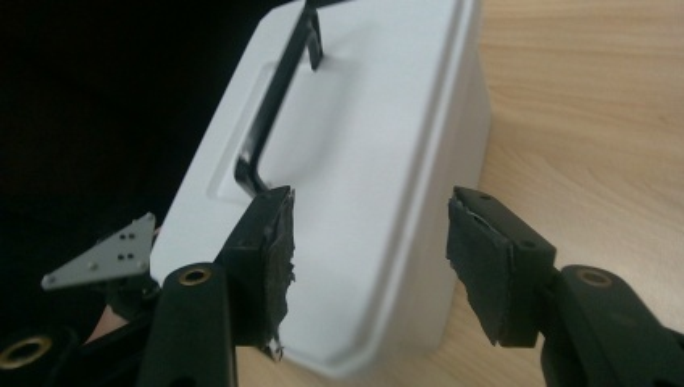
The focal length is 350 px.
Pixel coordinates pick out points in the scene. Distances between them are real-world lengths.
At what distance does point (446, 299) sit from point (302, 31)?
0.202 m

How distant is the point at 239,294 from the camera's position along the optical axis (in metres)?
0.073

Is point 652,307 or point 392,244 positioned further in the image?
point 652,307

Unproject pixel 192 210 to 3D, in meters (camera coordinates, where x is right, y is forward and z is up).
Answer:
(-0.113, 0.266, -0.013)

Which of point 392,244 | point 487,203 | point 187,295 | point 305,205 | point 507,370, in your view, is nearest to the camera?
point 187,295

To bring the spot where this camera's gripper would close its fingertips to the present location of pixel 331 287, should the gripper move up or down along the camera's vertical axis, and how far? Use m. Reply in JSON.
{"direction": "down", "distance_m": 0.039}

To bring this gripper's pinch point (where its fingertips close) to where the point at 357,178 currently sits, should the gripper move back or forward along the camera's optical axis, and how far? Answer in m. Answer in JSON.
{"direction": "forward", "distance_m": 0.073}

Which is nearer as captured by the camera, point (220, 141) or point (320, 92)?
point (320, 92)

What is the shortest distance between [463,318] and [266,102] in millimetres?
203

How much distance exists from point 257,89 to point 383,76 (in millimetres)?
122

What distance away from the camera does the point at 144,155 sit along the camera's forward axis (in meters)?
1.062

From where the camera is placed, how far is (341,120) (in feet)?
0.674

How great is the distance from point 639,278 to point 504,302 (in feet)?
0.680

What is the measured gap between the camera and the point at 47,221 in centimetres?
94.2

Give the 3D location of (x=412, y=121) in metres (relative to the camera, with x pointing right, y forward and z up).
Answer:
(0.036, 0.180, 0.037)

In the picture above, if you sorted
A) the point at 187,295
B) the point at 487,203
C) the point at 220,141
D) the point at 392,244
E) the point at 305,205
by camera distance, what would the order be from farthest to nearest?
the point at 220,141
the point at 305,205
the point at 392,244
the point at 487,203
the point at 187,295

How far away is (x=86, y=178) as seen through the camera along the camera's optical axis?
976 millimetres

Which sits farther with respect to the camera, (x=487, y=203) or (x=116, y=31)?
(x=116, y=31)

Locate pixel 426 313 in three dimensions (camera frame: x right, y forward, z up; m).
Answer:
(0.053, 0.219, -0.076)

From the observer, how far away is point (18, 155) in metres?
0.864

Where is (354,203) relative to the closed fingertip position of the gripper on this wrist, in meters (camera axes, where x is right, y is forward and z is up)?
(-0.002, 0.068, 0.001)

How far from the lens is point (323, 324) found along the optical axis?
0.165 meters

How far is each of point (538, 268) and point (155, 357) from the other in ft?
0.229

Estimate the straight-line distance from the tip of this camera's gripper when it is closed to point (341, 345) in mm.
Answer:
79

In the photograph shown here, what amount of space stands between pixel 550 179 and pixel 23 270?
1232 mm

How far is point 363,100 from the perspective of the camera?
202 mm

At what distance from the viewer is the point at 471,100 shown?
24.7 centimetres
